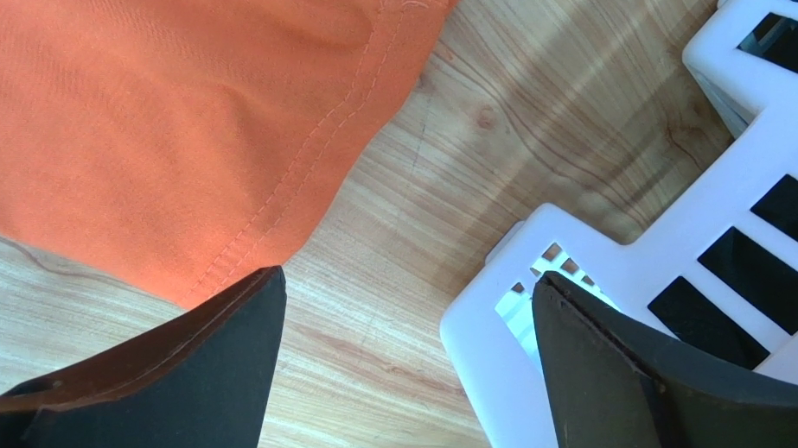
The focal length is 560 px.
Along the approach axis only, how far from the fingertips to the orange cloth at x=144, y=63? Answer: The orange cloth at x=144, y=63: 3.8 centimetres.
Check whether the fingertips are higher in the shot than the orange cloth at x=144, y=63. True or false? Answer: False.
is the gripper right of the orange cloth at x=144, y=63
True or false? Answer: true
